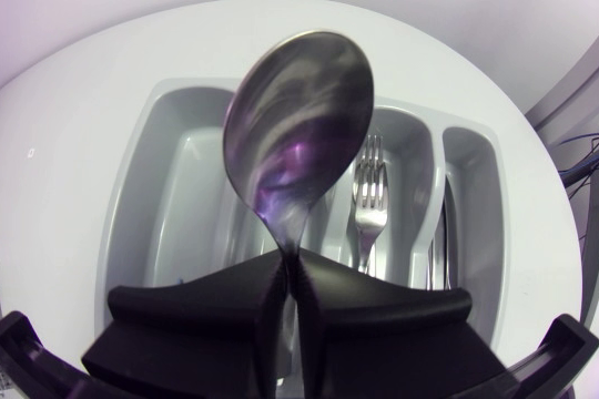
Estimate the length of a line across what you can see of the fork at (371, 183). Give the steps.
Real span: about 8.5 cm
Opposite edges: (371, 135), (371, 252)
Apparent span = 252 - 135 = 117 px
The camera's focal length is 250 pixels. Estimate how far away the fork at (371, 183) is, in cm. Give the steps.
Depth = focal length * real span / apparent span = 250 * 8.5 / 117 = 18.2 cm
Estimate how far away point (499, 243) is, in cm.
13.6
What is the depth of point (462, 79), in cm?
25.4
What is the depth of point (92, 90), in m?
0.25
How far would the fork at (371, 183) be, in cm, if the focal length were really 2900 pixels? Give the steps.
Depth = focal length * real span / apparent span = 2900 * 8.5 / 117 = 210.7 cm
